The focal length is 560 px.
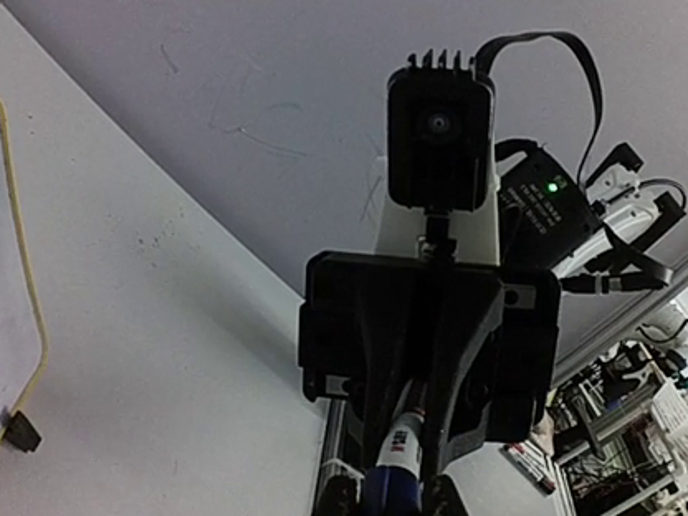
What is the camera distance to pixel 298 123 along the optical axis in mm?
740

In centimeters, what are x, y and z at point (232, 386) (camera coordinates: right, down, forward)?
(-11.9, 13.6, 58.1)

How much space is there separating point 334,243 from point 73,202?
37.5cm

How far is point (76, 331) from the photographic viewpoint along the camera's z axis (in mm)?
469

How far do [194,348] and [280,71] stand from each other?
372 millimetres

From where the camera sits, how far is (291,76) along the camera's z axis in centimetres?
71.3

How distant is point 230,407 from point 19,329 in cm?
25.0

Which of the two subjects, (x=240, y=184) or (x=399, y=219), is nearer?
(x=399, y=219)

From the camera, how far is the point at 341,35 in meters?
0.68

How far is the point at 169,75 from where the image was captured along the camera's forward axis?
72.7 centimetres

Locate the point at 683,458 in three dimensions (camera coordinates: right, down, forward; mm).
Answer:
(1096, 691, 1545)

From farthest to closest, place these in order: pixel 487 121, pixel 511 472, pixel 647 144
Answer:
pixel 511 472, pixel 647 144, pixel 487 121

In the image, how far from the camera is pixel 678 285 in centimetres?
76.9

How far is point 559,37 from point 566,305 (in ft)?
1.34

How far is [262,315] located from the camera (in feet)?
2.33

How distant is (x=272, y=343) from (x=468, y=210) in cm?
52.2

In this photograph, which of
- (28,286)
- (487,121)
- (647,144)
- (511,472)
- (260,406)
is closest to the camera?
(487,121)

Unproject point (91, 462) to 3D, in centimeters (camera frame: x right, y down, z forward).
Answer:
(-19.9, 16.2, 39.6)

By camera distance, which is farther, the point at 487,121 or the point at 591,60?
the point at 591,60

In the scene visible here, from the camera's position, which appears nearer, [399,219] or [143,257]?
[399,219]

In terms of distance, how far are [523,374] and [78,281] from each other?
44.1 centimetres

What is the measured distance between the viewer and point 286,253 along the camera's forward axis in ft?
2.70

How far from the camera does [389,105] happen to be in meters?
0.18
